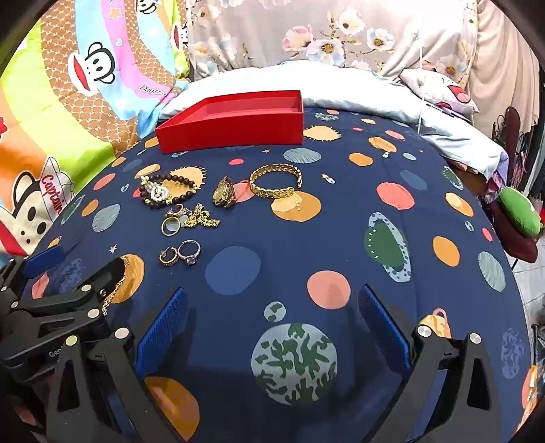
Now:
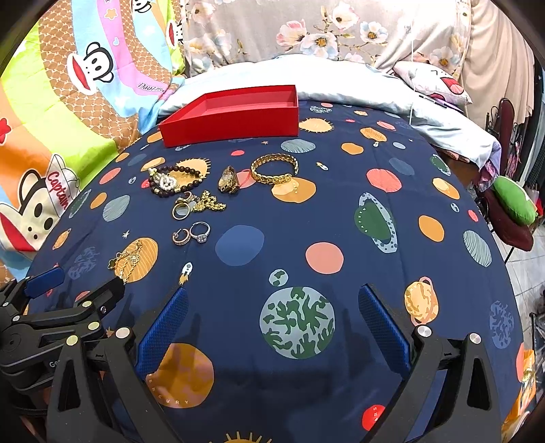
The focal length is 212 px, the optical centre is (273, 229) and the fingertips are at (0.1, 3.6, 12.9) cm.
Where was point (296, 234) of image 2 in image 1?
[298, 259]
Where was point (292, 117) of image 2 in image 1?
[296, 124]
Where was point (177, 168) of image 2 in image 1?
[171, 177]
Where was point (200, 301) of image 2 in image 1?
[189, 330]
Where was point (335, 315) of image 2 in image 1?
[338, 356]
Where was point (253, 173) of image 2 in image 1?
[251, 186]
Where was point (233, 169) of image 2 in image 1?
[230, 180]
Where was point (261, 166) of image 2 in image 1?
[261, 177]
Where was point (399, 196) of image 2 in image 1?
[412, 214]
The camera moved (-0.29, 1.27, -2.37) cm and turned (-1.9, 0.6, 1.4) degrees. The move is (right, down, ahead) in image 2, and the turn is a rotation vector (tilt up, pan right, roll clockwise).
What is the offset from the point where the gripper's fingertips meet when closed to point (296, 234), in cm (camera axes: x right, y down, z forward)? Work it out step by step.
In image 1: (298, 259)
Lens distortion: small
Corrected for the turn = (298, 259) rotated by (1.9, -0.6, -1.4) degrees = (296, 251)
Disparity in y = 251 - 234 = 17 px
Pixels from centre = 251 - 229 = 22 px
Depth = (focal length * move down - pixels from centre * move ahead) / disparity = (212 * 1.27 - 22 * (-2.37)) / 17 = (269.24 - (-52.14)) / 17 = 321.38 / 17 = 18.9 cm
Right of the camera = (x - centre x) * depth / focal length = (296 - 273) * 18.9 / 212 = 2.1 cm
Down from the camera = (y - centre y) * depth / focal length = (234 - 229) * 18.9 / 212 = 0.4 cm
Offset = (right, down, depth) - fingertips = (2.1, 0.4, 18.9) - (0.1, 3.6, 12.9) = (2.0, -3.2, 6.0) cm
Between the fingers? no
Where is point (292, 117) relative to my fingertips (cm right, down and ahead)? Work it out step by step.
In image 1: (296, 124)
Lens distortion: too large to triangulate
Depth ~ 28.7 cm
Right of the camera ~ 2.8 cm
Down from the camera ~ -17.0 cm
Offset = (right, down, depth) - fingertips = (2.8, -17.0, 28.7) - (0.1, 3.6, 12.9) = (2.7, -20.6, 15.8) cm
Between the fingers? no
